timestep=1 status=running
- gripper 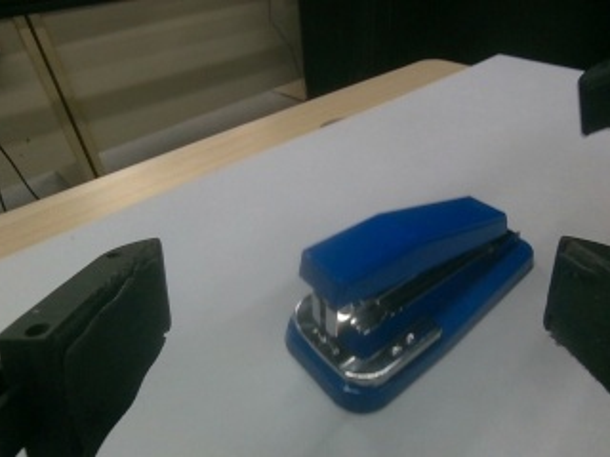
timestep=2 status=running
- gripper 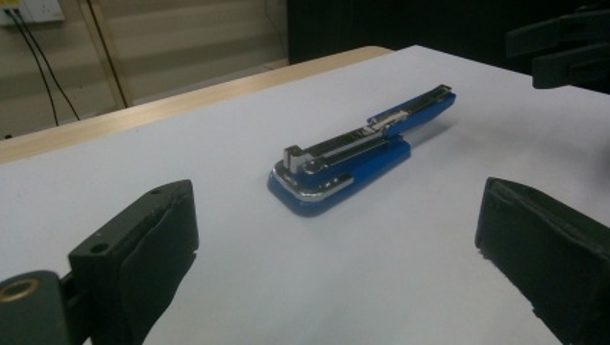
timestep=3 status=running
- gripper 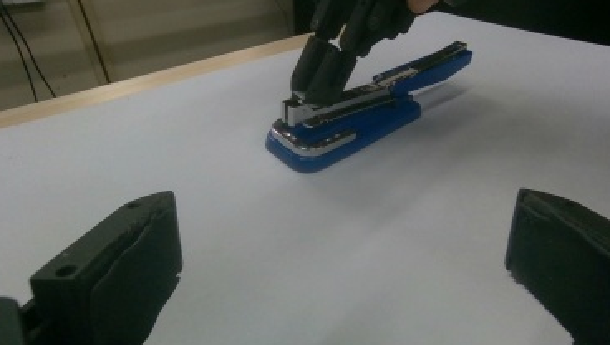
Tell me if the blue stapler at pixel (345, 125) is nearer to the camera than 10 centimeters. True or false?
False.

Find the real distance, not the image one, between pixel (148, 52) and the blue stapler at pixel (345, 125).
138.4 centimeters.

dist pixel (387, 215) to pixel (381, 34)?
11.6 centimeters.

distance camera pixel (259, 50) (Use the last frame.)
52.6 centimeters.

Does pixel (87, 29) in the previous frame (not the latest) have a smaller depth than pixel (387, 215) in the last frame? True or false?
False.

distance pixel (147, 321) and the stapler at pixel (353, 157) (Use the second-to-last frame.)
20.5 centimeters.

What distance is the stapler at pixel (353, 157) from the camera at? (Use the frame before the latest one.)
25.3 centimeters.

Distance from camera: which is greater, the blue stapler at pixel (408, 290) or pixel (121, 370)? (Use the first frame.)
The blue stapler at pixel (408, 290).

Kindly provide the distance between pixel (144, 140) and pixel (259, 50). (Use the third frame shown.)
28.7 centimeters.

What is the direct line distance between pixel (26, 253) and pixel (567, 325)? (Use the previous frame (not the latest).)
27.0 centimeters.

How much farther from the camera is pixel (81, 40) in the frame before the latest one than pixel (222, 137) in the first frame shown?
71.4 centimeters.

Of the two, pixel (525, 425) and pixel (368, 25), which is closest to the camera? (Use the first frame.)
Pixel (525, 425).

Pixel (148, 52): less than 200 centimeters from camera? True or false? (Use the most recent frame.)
True.

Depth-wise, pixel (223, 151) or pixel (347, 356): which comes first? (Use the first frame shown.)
Pixel (347, 356).

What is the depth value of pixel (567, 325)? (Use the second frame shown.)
6.6 centimeters.

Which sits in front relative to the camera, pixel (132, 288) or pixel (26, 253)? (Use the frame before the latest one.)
Pixel (132, 288).

